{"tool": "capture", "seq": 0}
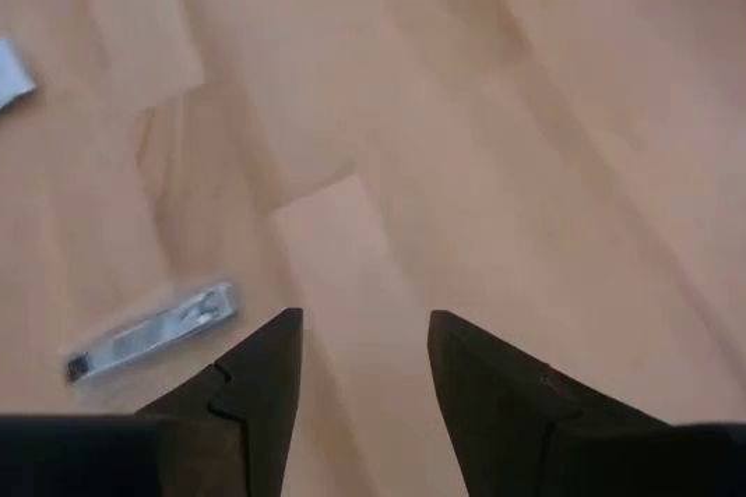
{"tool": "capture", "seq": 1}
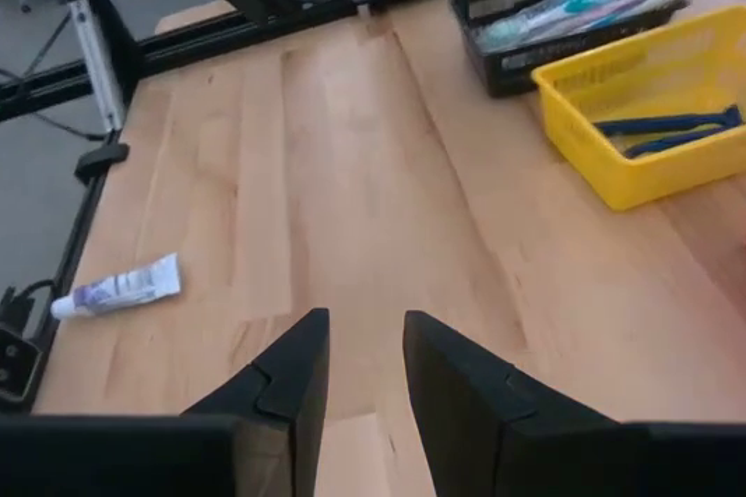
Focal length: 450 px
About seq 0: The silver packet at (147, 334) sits 18.3 cm from the camera.
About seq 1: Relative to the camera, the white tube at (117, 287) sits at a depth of 34.3 cm.
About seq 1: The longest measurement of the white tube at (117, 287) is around 10.1 cm.
